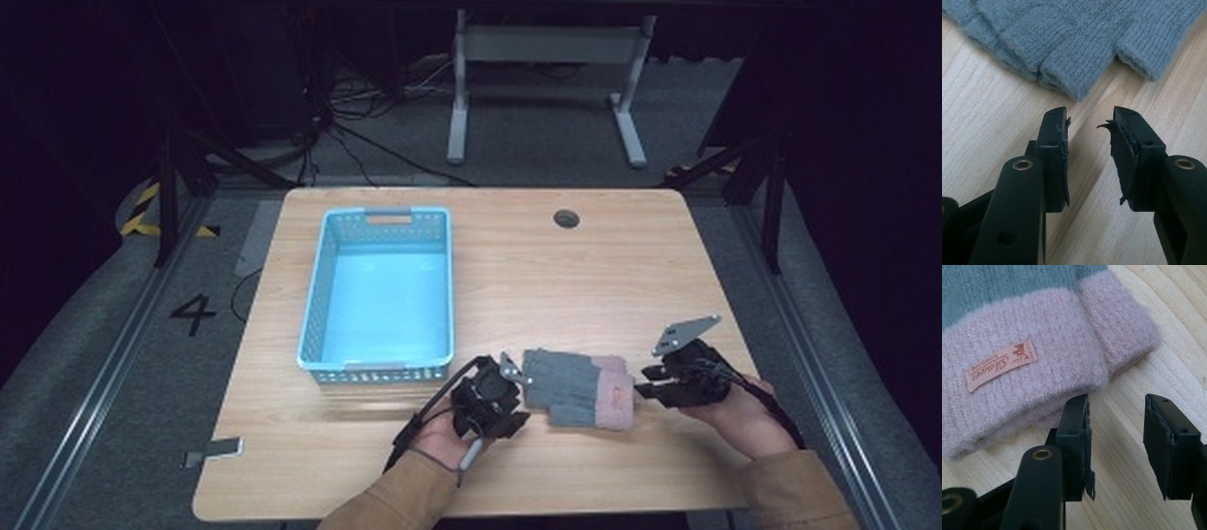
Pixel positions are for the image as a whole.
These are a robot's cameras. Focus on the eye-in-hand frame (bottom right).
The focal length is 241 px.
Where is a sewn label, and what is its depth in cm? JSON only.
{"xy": [999, 366], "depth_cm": 10.4}
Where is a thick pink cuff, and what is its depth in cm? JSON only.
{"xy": [1012, 392], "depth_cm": 10.1}
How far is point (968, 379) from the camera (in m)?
0.105
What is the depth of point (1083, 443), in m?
0.075
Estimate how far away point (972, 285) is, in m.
0.118
